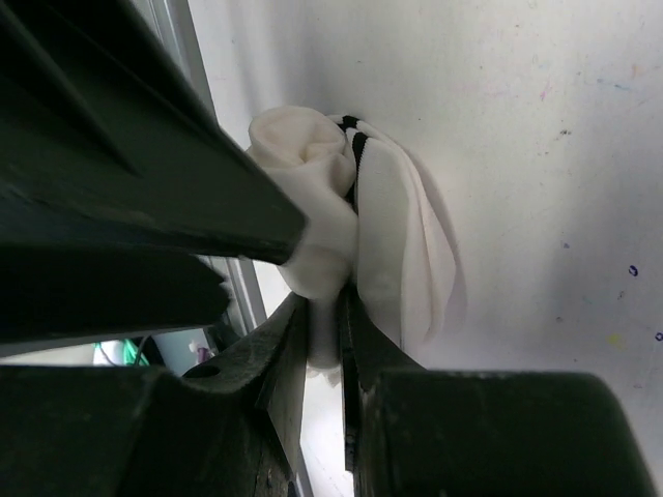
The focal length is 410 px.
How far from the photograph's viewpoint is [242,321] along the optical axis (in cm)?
27.3

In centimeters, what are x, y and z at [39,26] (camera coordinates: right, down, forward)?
(-5.1, -3.7, 6.8)

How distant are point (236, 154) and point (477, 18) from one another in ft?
0.19

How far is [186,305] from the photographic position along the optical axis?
10.3cm

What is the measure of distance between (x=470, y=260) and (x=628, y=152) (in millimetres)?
46

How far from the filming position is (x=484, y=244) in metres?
0.11

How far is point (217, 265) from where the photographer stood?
0.27 m

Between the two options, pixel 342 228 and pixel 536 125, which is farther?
pixel 342 228

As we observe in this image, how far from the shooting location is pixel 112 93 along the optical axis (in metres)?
0.07

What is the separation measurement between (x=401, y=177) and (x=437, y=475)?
9.0cm

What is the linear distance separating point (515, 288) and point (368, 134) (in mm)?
59

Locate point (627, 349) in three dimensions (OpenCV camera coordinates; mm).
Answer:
(63, 23, 88)

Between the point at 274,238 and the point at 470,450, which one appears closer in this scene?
the point at 470,450

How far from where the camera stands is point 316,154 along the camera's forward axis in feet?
0.39

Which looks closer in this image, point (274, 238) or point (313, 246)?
point (274, 238)

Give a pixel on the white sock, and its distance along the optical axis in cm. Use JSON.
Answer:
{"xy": [399, 238], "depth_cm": 11.6}

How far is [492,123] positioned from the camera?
0.297 ft

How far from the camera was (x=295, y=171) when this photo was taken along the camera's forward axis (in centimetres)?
10.9
